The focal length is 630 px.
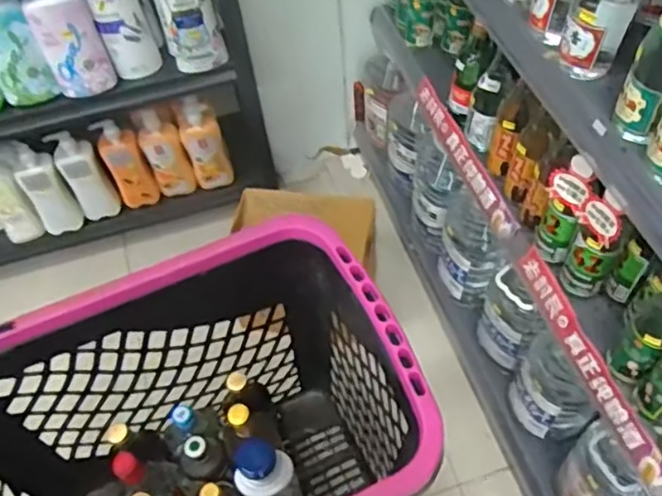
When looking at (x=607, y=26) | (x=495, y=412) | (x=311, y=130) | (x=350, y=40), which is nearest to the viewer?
(x=607, y=26)

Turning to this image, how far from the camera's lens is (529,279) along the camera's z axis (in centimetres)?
102.3

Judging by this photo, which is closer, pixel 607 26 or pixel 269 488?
pixel 607 26

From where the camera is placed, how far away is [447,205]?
1.31 metres

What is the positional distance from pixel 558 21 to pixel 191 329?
0.66m

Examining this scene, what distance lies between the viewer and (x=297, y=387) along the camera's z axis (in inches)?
44.07

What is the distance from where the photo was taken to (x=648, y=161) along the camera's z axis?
2.267 ft

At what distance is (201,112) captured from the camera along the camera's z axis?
1.45 meters

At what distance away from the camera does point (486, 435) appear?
1451 millimetres

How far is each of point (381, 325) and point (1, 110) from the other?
0.98 meters

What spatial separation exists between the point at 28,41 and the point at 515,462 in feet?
4.12

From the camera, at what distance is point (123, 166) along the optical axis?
154.1 centimetres

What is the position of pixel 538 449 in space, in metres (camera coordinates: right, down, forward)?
(0.409, 0.394, 1.218)

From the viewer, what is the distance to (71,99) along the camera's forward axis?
1315mm

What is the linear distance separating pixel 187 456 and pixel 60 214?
0.89m

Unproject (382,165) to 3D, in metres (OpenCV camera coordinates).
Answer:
(0.137, -0.216, 1.631)

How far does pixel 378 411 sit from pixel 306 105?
1059 mm

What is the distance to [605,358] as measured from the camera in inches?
35.84

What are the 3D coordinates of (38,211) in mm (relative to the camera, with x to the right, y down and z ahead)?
(-709, -89, 1564)

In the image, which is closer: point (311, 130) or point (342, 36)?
point (342, 36)

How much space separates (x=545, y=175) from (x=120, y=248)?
1.18 metres

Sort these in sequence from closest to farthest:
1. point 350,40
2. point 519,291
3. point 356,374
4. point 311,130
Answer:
point 356,374, point 519,291, point 350,40, point 311,130

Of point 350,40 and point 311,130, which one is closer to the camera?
point 350,40
